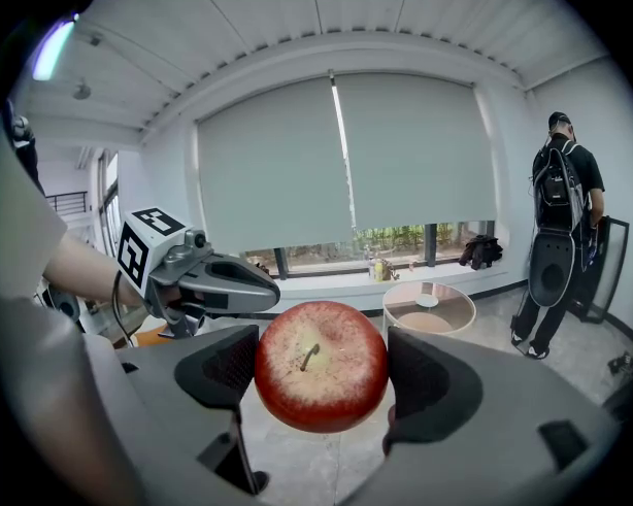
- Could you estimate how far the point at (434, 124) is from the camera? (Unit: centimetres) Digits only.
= 113.6
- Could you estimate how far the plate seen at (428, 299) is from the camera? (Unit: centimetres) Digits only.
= 94.5
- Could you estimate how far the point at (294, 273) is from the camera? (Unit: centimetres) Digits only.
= 189.7
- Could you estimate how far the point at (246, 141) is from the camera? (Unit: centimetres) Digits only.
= 147.0
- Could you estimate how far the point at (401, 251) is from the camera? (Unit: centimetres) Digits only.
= 173.0
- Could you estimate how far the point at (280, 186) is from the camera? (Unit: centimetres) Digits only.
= 155.5
